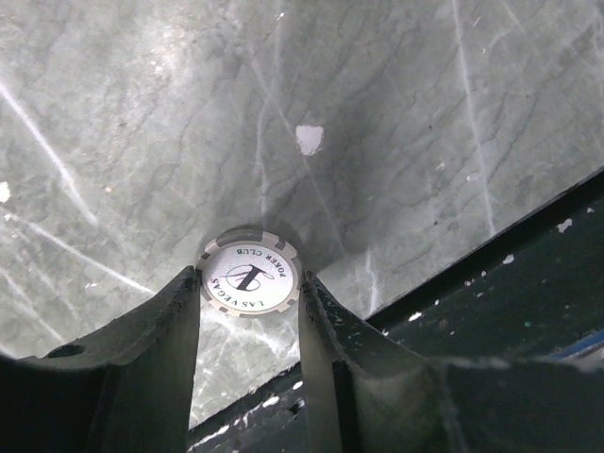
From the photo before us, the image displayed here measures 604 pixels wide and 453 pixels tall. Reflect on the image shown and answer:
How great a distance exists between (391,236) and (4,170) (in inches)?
5.28

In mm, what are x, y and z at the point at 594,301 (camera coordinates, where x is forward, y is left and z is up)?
(166, -113, -29)

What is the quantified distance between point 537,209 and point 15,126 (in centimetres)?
17.4

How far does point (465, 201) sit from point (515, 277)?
0.041 metres

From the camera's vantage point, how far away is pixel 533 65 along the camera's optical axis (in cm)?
11.8

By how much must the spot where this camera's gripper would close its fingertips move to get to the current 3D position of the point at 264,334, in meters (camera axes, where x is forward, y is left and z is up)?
(0.024, -0.002, -0.028)

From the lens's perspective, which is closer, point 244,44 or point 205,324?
point 244,44

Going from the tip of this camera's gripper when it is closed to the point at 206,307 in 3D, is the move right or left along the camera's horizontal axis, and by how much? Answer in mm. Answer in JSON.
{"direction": "left", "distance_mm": 21}

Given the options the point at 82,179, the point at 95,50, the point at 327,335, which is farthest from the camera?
the point at 82,179

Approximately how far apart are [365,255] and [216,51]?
8.6 centimetres

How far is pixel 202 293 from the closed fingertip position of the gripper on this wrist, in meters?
0.021

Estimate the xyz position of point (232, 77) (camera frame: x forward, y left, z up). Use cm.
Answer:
(11.6, 2.0, 4.3)

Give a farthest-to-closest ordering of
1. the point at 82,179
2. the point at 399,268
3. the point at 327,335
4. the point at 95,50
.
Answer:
the point at 399,268, the point at 82,179, the point at 95,50, the point at 327,335

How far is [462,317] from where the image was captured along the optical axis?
0.555 feet

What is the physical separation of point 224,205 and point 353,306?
6.7 cm

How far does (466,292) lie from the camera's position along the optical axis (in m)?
0.162

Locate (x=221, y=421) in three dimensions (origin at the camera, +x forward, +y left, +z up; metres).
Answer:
(0.207, 0.042, -0.101)

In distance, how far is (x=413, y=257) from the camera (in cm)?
15.3

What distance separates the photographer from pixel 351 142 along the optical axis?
0.420ft

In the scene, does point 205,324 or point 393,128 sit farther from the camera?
point 205,324

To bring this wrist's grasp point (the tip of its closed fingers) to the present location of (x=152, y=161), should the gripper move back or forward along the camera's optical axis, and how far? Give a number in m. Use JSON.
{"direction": "back", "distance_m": 0.020}

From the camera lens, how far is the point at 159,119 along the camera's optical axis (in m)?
0.121

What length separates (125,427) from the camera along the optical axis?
63 millimetres

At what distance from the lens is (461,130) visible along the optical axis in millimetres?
128

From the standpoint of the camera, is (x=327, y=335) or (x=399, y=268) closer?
(x=327, y=335)

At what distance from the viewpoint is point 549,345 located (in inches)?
7.05

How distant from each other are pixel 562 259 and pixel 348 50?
109mm
